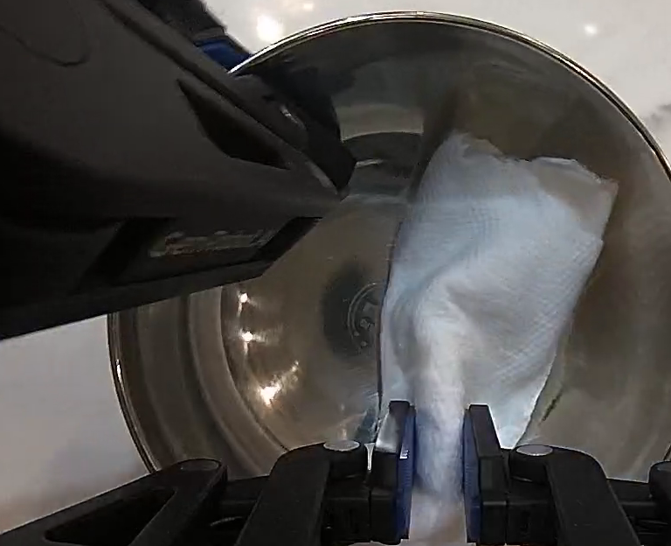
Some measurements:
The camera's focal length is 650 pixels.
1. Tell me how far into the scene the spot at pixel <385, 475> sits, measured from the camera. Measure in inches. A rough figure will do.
About 4 inches.
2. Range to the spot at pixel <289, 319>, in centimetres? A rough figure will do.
About 15 centimetres.
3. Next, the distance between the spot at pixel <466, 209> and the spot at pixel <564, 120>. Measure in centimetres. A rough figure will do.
About 3 centimetres.
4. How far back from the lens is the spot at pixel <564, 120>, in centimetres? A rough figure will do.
About 13 centimetres.
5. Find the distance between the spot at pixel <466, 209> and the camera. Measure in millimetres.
About 140 millimetres.
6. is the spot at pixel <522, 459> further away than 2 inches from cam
Yes.
